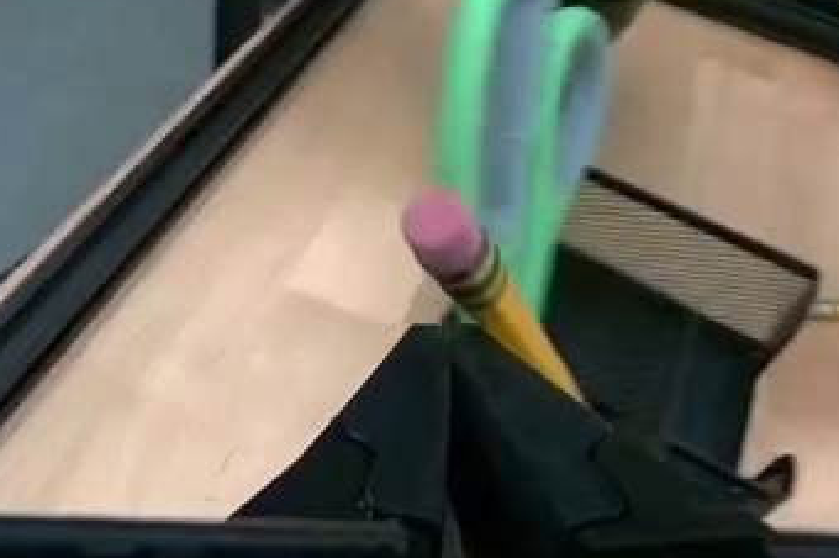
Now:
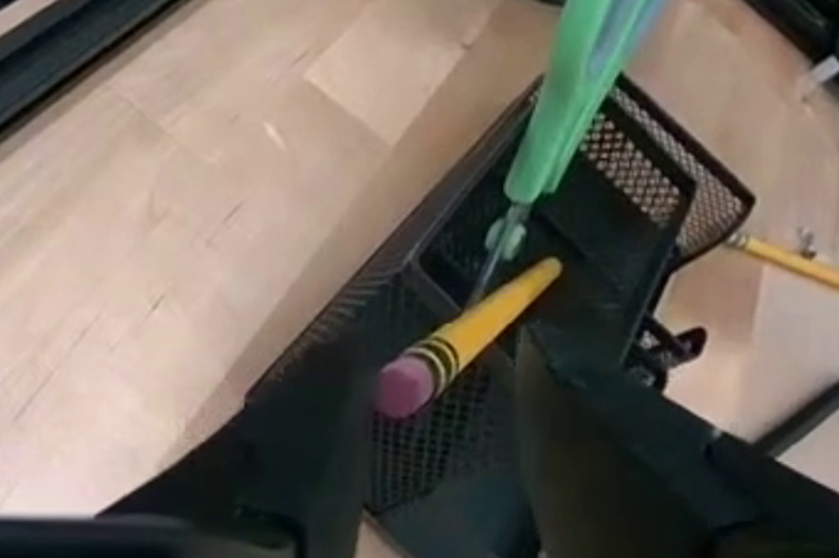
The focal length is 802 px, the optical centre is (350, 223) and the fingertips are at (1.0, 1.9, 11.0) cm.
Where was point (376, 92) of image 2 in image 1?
[369, 275]
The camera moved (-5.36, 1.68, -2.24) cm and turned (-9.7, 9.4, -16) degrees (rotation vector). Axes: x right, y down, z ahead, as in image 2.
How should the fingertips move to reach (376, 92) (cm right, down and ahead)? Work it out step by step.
Match in image 1: (369, 275)
Lens distortion: small
Corrected for the turn = (369, 275) rotated by (9.7, -9.4, 16) degrees = (242, 125)
Parallax in x = 242 - 376 = -134 px
Pixels from centre = 242 - 350 = -108 px
Depth = (focal length * move right - pixels from centre * move ahead) / parallax = (802 * (-5.36) - (-108) * (-2.24)) / (-134) = (-4298.72 - 241.92) / (-134) = -4540.64 / (-134) = 33.9 cm
Right of the camera = (x - centre x) * depth / focal length = (376 - 350) * 33.9 / 802 = 1.1 cm
Down from the camera = (y - centre y) * depth / focal length = (92 - 223) * 33.9 / 802 = -5.5 cm
Offset = (right, down, depth) - fingertips = (1.1, -5.5, 33.9) - (1.0, 1.9, 11.0) = (0.1, -7.4, 22.9) cm
Between the fingers? no
